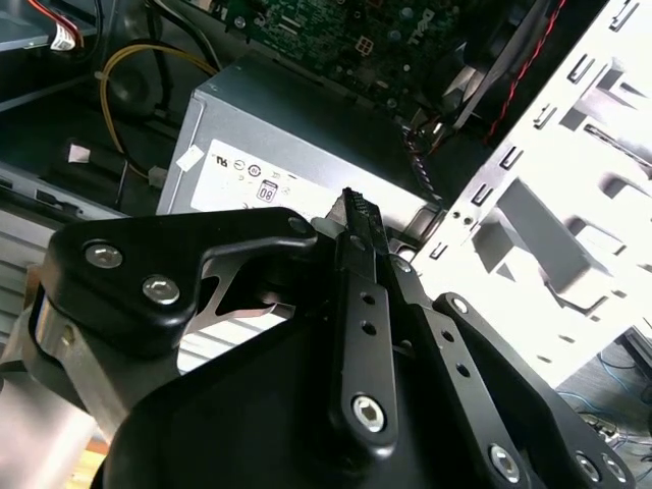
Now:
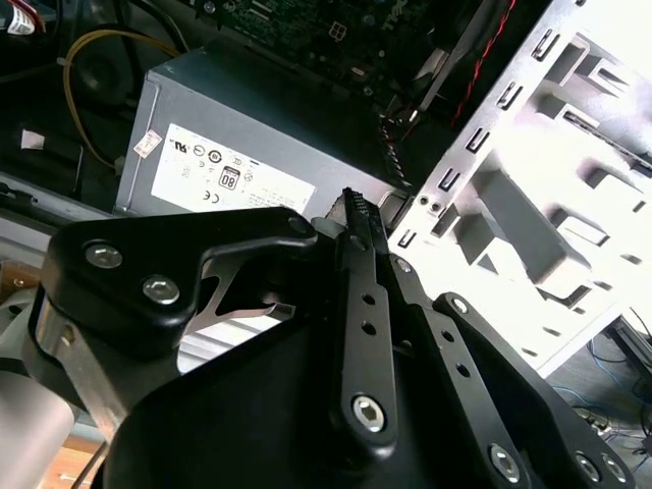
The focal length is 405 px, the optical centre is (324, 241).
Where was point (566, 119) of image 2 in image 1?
[587, 131]
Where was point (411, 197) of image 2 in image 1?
[442, 210]
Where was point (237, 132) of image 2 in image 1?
[277, 148]
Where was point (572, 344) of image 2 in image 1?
[584, 352]
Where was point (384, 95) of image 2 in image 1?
[408, 107]
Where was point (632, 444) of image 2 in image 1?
[640, 451]
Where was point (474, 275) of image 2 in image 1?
[491, 283]
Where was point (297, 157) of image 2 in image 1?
[334, 172]
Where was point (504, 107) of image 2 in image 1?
[538, 126]
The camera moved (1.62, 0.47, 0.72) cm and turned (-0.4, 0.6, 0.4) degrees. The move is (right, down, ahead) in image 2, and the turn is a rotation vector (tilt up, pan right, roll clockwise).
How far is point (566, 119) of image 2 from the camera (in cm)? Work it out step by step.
Same point in image 1: (587, 131)
Lens distortion: small
With the camera's turn undone = (587, 131) rotated by (0.4, -0.6, -0.4) degrees = (581, 127)
Shift in x = 581 − 566 = 15 px
Pixels from centre = 581 − 324 = 257 px
Depth = (focal length × move right − pixels from centre × move ahead) / shift = (405 × 1.62 − 257 × 0.72) / 15 = (656.1 − 185.04) / 15 = 471.06 / 15 = 31.4 cm
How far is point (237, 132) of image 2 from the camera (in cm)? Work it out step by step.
Same point in image 1: (277, 148)
Lens distortion: small
With the camera's turn undone = (277, 148) rotated by (0.4, -0.6, -0.4) degrees = (272, 145)
Shift in x = 272 − 237 = 35 px
Pixels from centre = 272 − 324 = -52 px
Depth = (focal length × move right − pixels from centre × move ahead) / shift = (405 × 1.62 − (-52) × 0.72) / 35 = (656.1 − (-37.44)) / 35 = 693.54 / 35 = 19.8 cm
